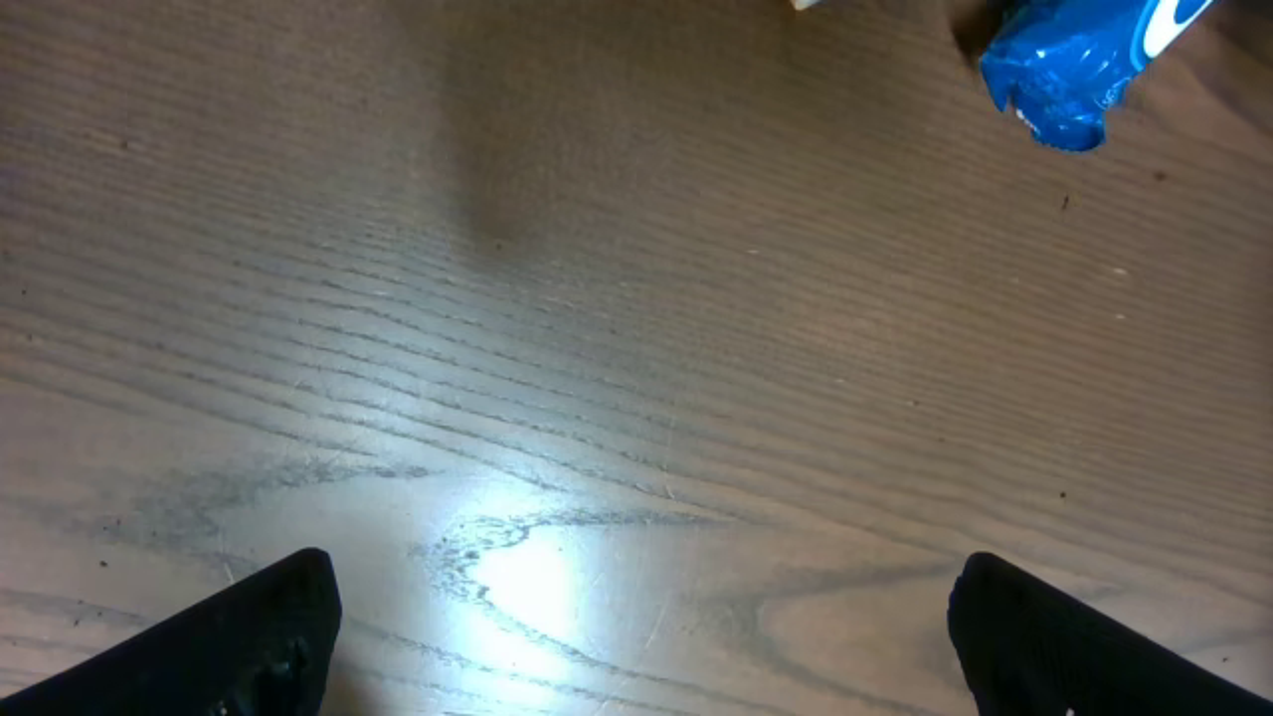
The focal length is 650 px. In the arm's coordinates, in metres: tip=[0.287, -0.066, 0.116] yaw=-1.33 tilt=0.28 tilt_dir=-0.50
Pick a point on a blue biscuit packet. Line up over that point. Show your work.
Blue biscuit packet: at (1071, 48)
Where the gripper would land: (565, 365)
Error right in the image ≈ 0.144 m
Error up in the image ≈ 0.099 m
Image right, in the arm's axes = (cos(yaw), sin(yaw)) = (cos(-1.33), sin(-1.33)) = (0.238, -0.971)
Image up, in the arm's axes = (-sin(yaw), cos(yaw)) = (0.971, 0.238)
Move = error right * image right + error up * image up = 0.144 * (0.238, -0.971) + 0.099 * (0.971, 0.238) = (0.130, -0.116) m
New position = tip + move = (0.287, -0.066) + (0.130, -0.116) = (0.417, -0.182) m
Length of the move = sqrt(0.130^2 + (-0.116)^2) = 0.174 m
Lined up already (within 0.02 m)? 0.174 >= 0.02, so no
